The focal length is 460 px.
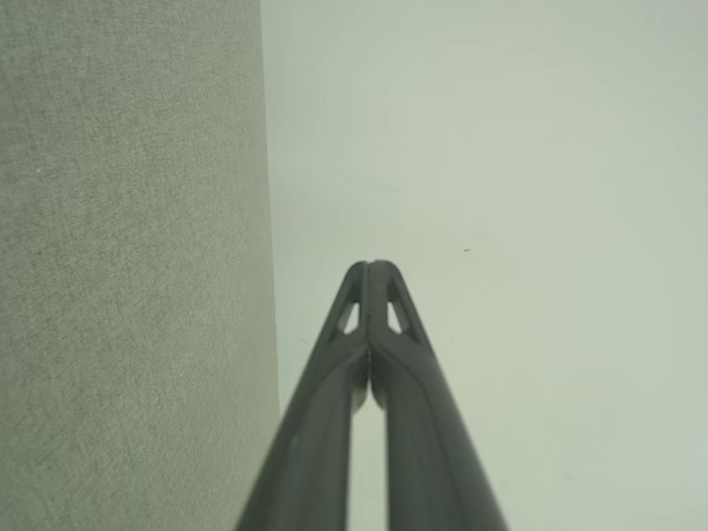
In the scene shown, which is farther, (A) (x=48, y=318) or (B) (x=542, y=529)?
(B) (x=542, y=529)

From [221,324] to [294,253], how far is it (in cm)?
38.6

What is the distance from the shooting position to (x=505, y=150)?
0.572 metres

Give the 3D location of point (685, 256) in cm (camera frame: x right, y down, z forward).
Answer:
(44.5, -1.2, 59.4)

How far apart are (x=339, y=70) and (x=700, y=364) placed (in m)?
0.671

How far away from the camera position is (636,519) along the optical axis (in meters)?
0.834

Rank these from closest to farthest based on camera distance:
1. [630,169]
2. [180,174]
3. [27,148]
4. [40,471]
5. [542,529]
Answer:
[27,148] < [40,471] < [180,174] < [630,169] < [542,529]

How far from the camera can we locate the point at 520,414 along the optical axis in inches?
29.60

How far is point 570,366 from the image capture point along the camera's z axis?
697 millimetres

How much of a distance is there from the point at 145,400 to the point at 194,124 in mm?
133

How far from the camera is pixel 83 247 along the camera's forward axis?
15.9cm

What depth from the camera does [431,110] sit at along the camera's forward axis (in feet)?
1.833

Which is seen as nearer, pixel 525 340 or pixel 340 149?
pixel 340 149

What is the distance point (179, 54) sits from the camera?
19.8 cm

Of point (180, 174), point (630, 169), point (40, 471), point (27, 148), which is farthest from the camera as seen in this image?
point (630, 169)

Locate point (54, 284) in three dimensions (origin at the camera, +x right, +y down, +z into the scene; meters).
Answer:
(-0.098, 0.006, 0.149)

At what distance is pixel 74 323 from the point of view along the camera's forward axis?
16.1cm

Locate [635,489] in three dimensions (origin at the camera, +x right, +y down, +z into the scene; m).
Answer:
(0.494, 0.394, 0.803)

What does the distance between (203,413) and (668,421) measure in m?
0.756

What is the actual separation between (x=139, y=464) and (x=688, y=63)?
2.124 ft

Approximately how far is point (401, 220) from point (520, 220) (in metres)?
0.162

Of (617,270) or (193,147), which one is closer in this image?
(193,147)

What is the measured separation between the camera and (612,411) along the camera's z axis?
0.727 metres
